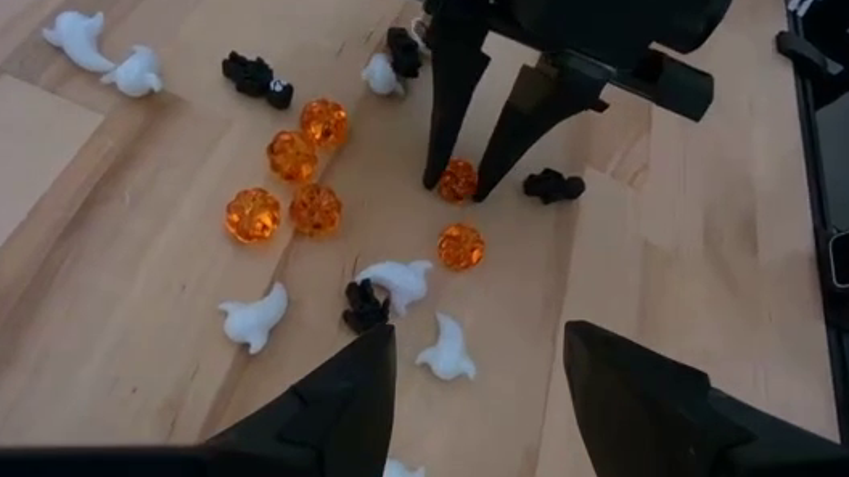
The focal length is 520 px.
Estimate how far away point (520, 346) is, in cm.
25.3
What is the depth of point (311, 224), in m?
0.23
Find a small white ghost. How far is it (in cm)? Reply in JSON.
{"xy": [253, 317], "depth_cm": 20.5}
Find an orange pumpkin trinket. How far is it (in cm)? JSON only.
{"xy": [253, 209], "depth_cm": 22.1}
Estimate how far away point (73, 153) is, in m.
0.21
